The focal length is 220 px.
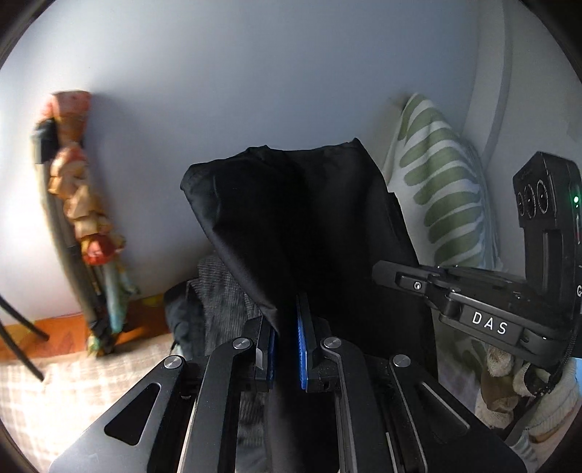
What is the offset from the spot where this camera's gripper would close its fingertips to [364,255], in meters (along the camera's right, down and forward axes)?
(0.057, -0.024, 0.030)

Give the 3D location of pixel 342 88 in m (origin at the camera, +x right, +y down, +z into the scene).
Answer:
(0.073, -0.208, 0.246)

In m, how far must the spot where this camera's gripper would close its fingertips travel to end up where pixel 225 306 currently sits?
0.12

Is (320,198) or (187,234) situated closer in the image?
(320,198)

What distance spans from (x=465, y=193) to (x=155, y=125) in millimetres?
462

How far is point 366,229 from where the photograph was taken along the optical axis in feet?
0.54

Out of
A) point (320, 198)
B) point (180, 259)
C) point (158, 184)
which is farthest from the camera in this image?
point (180, 259)

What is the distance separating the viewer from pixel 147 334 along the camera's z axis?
243mm

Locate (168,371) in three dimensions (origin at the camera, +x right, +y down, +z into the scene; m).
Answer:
(-0.042, 0.046, 0.060)

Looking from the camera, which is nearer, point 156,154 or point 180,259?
point 156,154

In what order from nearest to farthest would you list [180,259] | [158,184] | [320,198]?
[320,198] → [158,184] → [180,259]

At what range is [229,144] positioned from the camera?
0.22m

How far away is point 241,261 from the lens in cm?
10.6

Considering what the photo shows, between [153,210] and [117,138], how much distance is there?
9.5 centimetres

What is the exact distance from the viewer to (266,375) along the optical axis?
74 millimetres

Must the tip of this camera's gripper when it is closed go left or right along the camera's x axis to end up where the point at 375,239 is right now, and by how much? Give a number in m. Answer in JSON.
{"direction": "right", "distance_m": 0.067}

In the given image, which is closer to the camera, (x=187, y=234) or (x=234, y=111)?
(x=234, y=111)

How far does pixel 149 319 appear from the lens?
26.3 cm

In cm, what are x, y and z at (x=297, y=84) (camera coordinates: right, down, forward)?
(1.0, -18.2, 21.3)

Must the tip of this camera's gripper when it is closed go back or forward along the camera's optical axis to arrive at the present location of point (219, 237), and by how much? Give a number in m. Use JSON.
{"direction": "back", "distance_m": 0.025}

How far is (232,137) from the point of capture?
8.59 inches

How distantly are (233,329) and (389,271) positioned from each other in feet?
0.51

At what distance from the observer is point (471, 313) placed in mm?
98

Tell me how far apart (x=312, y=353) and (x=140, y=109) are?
0.24m

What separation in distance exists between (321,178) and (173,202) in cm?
16.9

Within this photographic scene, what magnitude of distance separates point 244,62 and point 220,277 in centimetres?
23.2

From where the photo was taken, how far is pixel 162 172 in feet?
0.67
